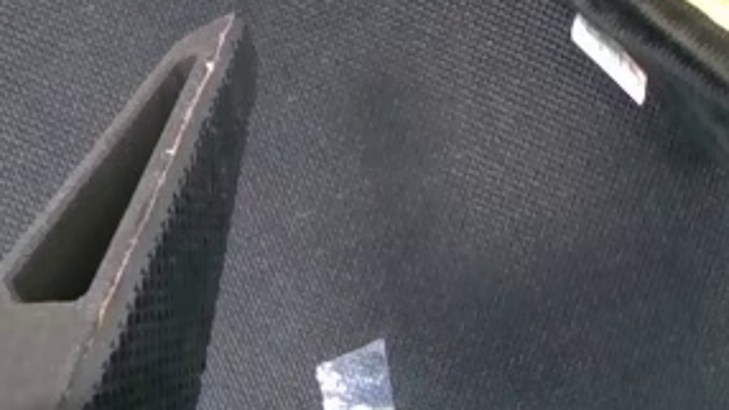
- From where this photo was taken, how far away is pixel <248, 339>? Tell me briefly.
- 7.7 inches, roughly.
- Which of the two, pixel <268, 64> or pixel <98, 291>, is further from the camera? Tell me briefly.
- Pixel <268, 64> is the farther one.
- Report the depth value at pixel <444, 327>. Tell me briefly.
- About 7.8 inches from the camera.
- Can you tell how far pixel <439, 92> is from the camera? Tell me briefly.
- 7.6 inches from the camera.
